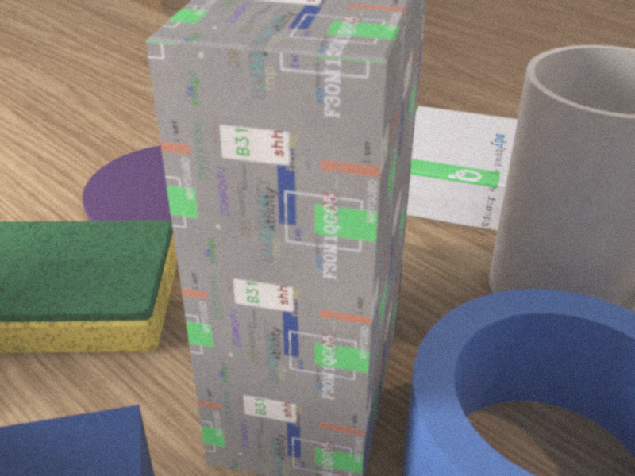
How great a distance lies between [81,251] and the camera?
0.34m

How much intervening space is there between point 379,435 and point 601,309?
0.316ft

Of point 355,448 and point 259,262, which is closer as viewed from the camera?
point 259,262

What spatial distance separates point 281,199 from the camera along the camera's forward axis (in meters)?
0.19

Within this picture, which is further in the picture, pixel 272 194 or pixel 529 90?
pixel 529 90

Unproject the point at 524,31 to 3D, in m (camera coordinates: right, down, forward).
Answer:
(0.772, -0.772, 2.696)

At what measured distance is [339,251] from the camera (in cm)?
19.7

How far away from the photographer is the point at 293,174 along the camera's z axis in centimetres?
18.6

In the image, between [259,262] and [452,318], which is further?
[452,318]

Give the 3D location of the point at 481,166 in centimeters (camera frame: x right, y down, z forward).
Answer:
(8.8, -3.9, 39.0)

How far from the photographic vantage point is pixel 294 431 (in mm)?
247

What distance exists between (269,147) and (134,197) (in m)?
0.25

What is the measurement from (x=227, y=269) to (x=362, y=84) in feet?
0.24

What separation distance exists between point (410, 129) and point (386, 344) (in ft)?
0.28

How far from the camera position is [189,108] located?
18.2 cm

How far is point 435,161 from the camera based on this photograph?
1.293 feet

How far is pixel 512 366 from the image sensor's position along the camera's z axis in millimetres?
283

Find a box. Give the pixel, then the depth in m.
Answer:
(459, 166), 0.389 m
